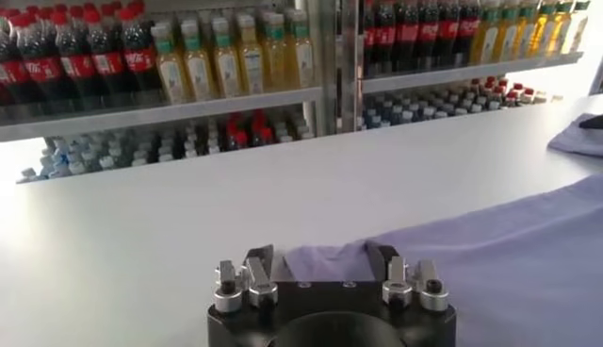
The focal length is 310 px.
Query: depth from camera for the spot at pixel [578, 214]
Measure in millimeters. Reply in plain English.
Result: The spot at pixel [578, 214] has a depth from the camera of 270 millimeters.
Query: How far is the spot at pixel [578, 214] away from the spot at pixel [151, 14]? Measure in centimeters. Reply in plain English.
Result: The Euclidean distance from the spot at pixel [578, 214] to the spot at pixel [151, 14] measures 107.9 centimeters.
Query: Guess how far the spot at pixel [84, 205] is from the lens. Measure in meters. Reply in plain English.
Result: The estimated depth of the spot at pixel [84, 205] from the camera is 0.311 meters.
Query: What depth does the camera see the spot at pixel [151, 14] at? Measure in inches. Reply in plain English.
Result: The spot at pixel [151, 14] has a depth from the camera of 35.9 inches.
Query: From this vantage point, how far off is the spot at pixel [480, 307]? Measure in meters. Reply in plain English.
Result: In camera coordinates, the spot at pixel [480, 307] has a depth of 0.204 meters.
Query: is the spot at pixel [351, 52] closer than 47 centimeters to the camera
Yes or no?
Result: No
